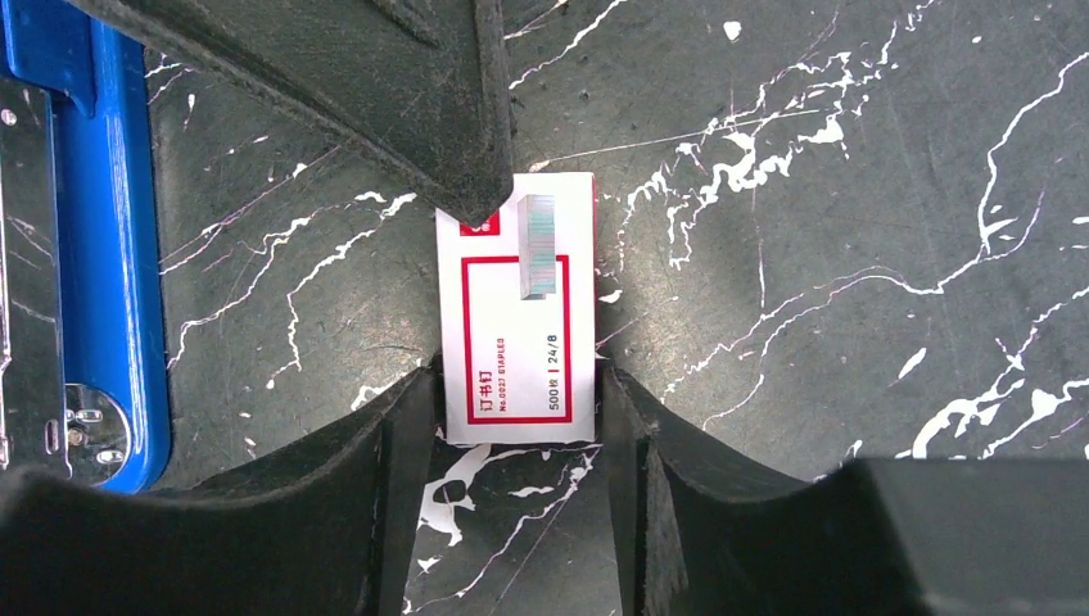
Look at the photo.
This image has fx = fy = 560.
[request] For my lab report, what is the width of the small red-and-white cardboard box (m)?
[reply] 0.039 metres
[request] At what distance from the camera does the blue metal stapler appear (m)?
[reply] 0.142 metres
[request] The black marbled table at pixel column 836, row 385 to the blue metal stapler at pixel column 116, row 257, how far (m)?
[reply] 0.195 metres
[request] Looking at this picture, how long is the small red-and-white cardboard box (m)?
[reply] 0.067 metres
[request] How far is the small red-and-white cardboard box at pixel column 520, row 352 located from the silvery-grey strip at pixel column 541, row 245 (m)?
[reply] 0.027 metres
